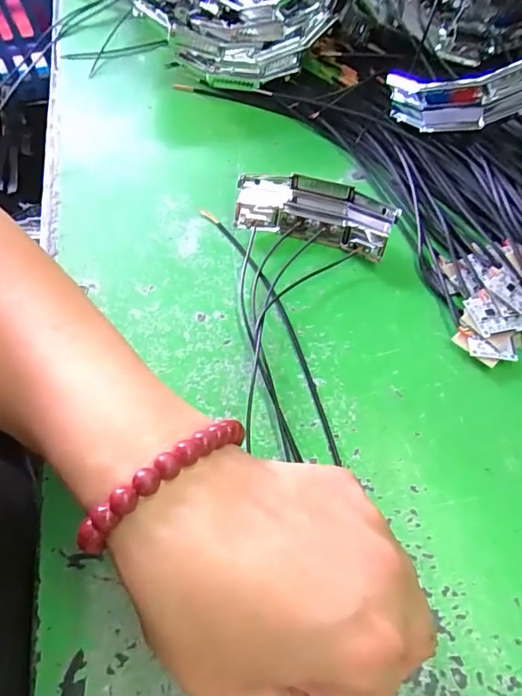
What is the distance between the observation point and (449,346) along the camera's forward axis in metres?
0.27

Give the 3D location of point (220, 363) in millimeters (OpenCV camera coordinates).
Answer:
(-22, 8, 274)

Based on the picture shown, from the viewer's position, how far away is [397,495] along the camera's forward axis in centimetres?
23.5

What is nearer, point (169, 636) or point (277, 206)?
point (169, 636)

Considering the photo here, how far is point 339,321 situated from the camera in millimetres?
286

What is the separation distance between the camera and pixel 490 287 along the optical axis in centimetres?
28.1

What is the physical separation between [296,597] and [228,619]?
0.065 feet

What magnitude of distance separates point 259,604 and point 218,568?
1.5 centimetres

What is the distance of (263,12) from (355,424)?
0.31 meters

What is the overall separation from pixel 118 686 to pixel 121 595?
0.03m

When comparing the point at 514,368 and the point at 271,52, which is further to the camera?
the point at 271,52

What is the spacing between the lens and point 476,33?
1.187ft

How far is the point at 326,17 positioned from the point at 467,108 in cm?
14.9

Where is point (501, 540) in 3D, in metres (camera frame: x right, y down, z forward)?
(0.108, 0.086, 0.224)

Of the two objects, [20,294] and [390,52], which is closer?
[20,294]

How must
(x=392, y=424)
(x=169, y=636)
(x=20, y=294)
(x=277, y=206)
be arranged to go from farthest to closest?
(x=277, y=206) → (x=392, y=424) → (x=20, y=294) → (x=169, y=636)

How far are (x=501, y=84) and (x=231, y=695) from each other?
0.34 metres

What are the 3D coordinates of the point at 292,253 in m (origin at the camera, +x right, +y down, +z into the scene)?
(0.019, -0.059, 0.307)

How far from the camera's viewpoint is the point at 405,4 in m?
0.35

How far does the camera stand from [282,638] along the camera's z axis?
13.9 centimetres

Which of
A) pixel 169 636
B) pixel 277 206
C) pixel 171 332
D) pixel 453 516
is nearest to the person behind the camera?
pixel 169 636

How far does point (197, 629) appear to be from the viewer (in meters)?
0.14

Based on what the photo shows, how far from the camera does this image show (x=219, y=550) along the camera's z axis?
0.14 meters
